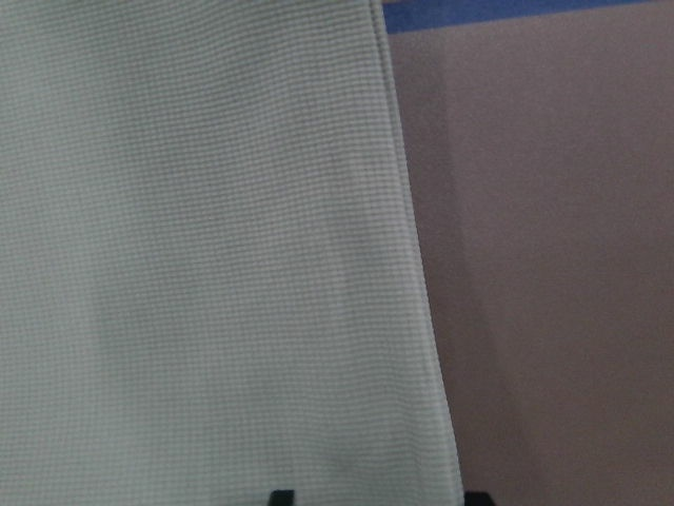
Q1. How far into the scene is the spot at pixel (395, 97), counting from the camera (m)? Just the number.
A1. 0.152

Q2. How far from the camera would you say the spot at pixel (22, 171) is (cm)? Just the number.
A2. 17.4

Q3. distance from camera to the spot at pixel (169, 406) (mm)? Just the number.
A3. 169

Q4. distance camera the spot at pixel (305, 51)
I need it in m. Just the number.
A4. 0.155

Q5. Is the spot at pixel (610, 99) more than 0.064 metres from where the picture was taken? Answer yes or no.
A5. yes

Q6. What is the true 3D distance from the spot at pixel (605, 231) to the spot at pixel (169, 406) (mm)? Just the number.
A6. 157

